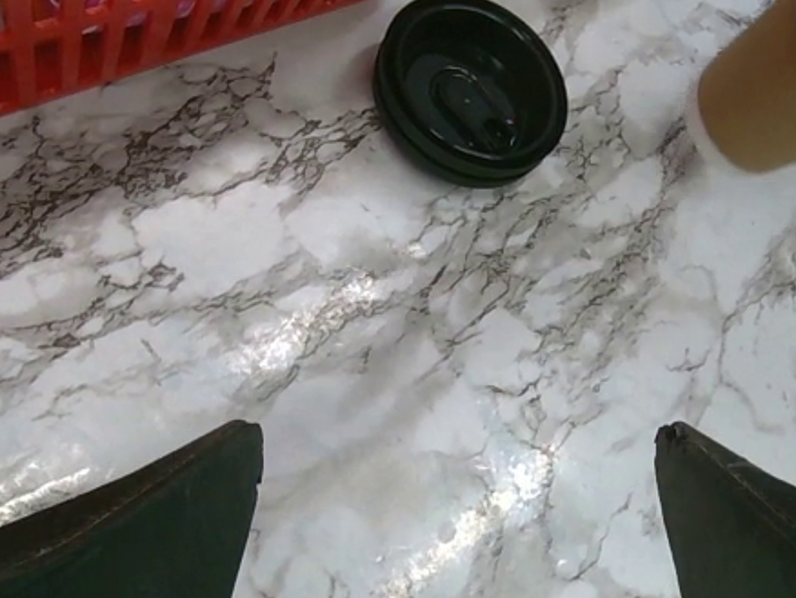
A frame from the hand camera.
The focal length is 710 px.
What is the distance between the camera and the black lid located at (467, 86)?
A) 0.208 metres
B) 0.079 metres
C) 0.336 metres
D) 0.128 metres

C) 0.336 metres

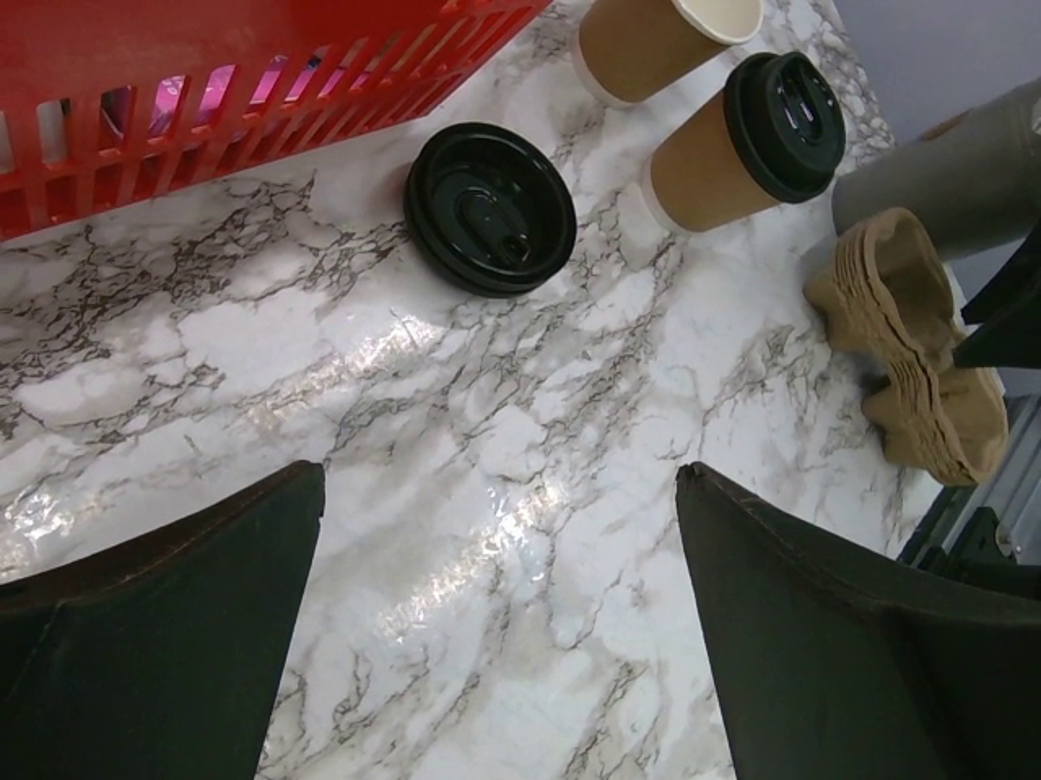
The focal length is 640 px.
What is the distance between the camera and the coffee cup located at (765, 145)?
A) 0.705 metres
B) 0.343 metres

B) 0.343 metres

